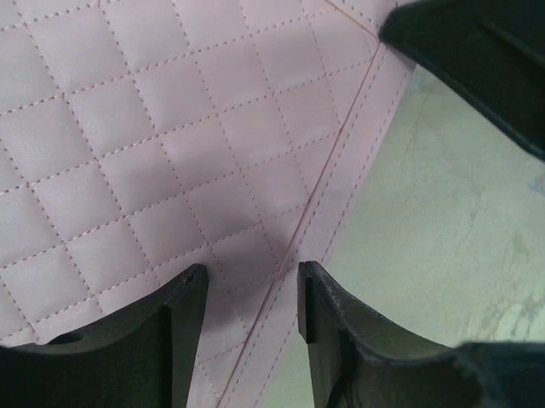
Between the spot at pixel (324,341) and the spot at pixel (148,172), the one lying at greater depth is the spot at pixel (148,172).
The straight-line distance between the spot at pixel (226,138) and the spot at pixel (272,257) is 0.053 metres.
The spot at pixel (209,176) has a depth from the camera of 0.141 metres.
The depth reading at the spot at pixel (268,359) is 0.162 metres.
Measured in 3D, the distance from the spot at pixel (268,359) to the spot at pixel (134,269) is 0.072 metres.
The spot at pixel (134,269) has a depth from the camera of 0.139 metres.
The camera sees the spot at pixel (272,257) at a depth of 0.156 metres.
